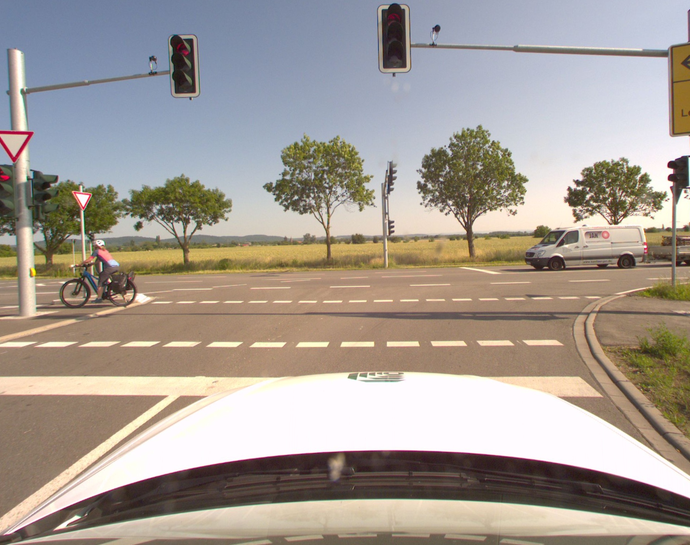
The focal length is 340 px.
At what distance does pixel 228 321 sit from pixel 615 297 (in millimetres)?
9236

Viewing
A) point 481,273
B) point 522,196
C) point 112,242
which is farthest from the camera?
point 522,196

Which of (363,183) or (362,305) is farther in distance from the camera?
(363,183)

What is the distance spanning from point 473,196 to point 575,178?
11.8 meters

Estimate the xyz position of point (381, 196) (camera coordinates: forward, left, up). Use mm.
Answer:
(24552, -2756, 5456)

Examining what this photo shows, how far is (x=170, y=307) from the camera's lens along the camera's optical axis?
921 cm

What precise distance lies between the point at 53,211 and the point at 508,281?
1416 cm

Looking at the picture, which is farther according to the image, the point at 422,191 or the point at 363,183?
the point at 422,191

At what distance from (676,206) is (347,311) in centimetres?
913

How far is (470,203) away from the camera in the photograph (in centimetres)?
3365

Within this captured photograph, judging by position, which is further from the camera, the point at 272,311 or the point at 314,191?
the point at 314,191

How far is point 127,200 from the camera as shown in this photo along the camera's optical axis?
33.3 metres

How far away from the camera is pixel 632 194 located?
30437mm

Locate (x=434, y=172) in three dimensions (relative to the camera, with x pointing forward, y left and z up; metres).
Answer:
(32.57, -8.90, 9.68)

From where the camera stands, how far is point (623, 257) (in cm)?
1660

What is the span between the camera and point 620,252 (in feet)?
54.5

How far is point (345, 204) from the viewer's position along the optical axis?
31647 millimetres

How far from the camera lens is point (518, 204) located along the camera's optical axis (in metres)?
29.2

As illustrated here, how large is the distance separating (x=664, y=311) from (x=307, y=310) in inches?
301

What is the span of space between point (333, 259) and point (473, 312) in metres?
28.5

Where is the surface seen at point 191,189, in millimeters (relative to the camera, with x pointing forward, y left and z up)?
(33522, 14526, 7922)

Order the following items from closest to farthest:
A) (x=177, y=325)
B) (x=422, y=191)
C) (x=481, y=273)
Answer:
(x=177, y=325) < (x=481, y=273) < (x=422, y=191)

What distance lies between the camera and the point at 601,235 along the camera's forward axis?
16633 mm
